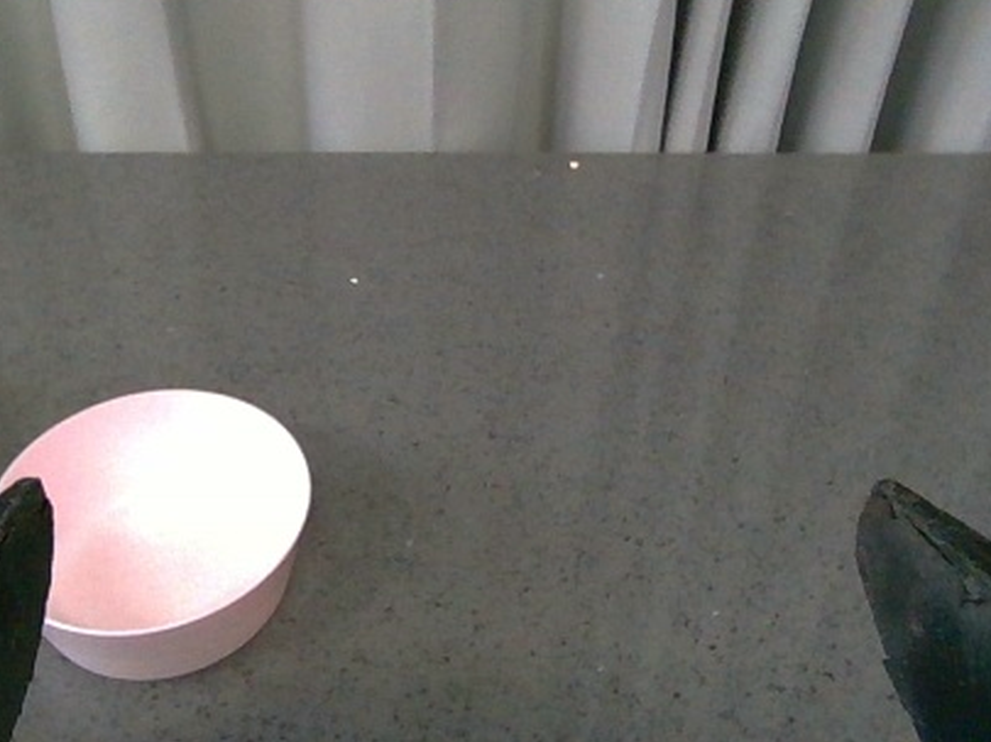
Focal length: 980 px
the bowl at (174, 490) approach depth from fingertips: 0.24 meters
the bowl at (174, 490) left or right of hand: Left
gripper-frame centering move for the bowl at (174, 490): Left: 0.09 meters; down: 0.21 meters
